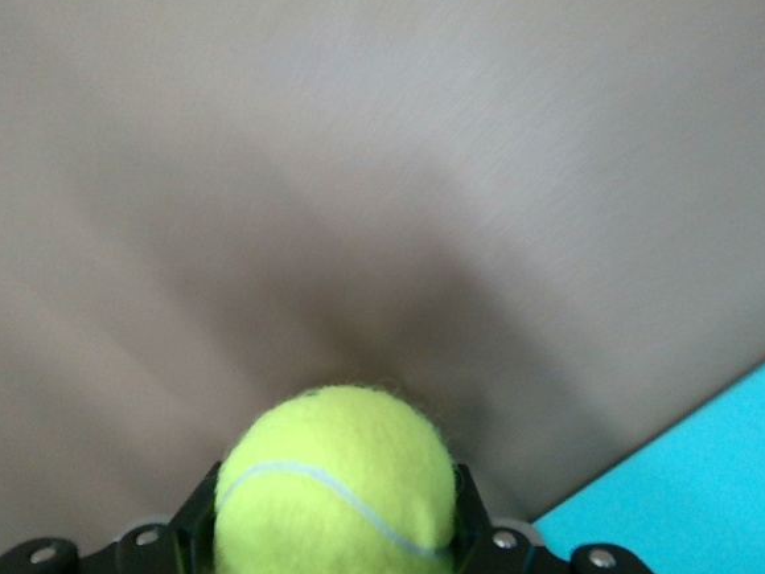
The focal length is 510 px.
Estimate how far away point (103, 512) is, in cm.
20.8
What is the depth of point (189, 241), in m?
0.182
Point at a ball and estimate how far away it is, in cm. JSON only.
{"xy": [336, 501], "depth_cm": 12.1}
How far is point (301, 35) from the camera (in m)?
0.166
